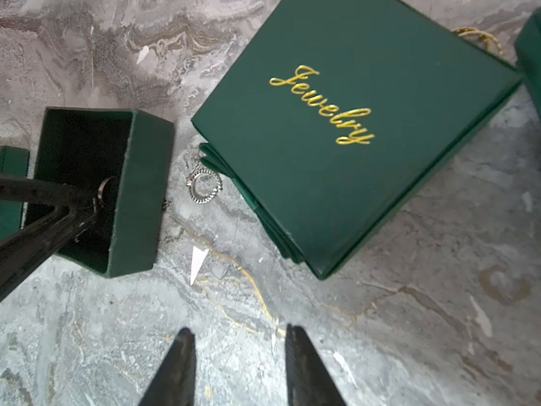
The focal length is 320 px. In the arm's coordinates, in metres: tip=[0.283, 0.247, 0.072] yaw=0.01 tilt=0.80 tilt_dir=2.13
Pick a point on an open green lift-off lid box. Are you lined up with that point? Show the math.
Open green lift-off lid box: pixel (145, 186)
Where the gripper would land if it went straight down: (308, 306)
Offset right in the image ~ -0.082 m
Offset up in the image ~ 0.053 m
Image right, in the arm's axes = (cos(yaw), sin(yaw)) = (cos(0.01), sin(0.01)) = (1.000, 0.010)
Image up, in the arm's axes = (-sin(yaw), cos(yaw)) = (-0.010, 1.000)
Move = offset right * image right + offset up * image up = -0.082 * (1.000, 0.010) + 0.053 * (-0.010, 1.000) = (-0.083, 0.052) m
Goal = tip + move = (0.283, 0.247) + (-0.083, 0.052) = (0.200, 0.299) m
Distance to move = sqrt((-0.083)**2 + 0.052**2) = 0.098 m
Lined up (within 0.02 m)? 0.098 >= 0.02, so no
